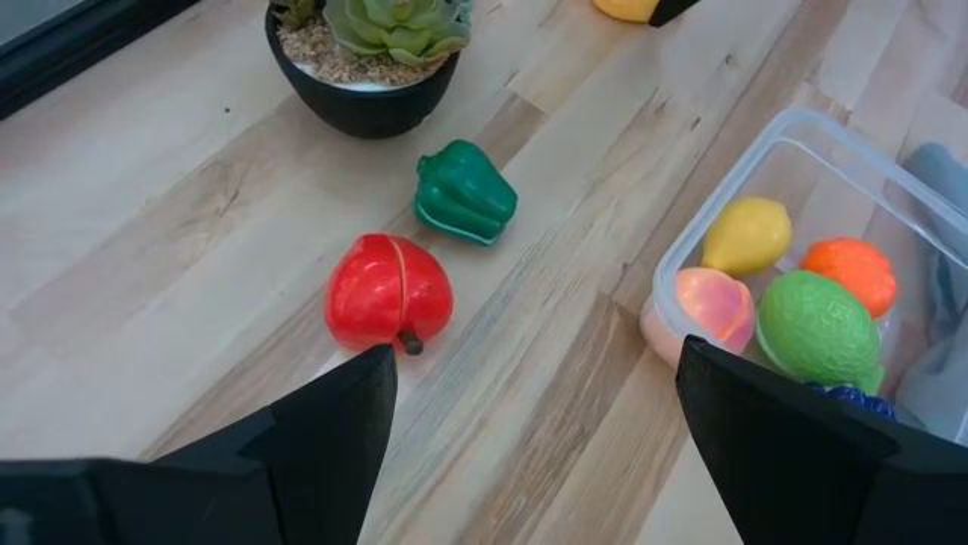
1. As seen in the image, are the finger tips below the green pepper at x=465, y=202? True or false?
True
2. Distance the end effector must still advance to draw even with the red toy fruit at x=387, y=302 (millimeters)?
101 mm
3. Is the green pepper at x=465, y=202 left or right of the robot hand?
Left
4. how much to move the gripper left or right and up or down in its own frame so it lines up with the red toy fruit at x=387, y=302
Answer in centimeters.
Left 5.4 cm, then down 2.7 cm
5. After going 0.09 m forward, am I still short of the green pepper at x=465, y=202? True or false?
True
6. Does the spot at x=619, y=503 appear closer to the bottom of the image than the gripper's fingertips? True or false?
True
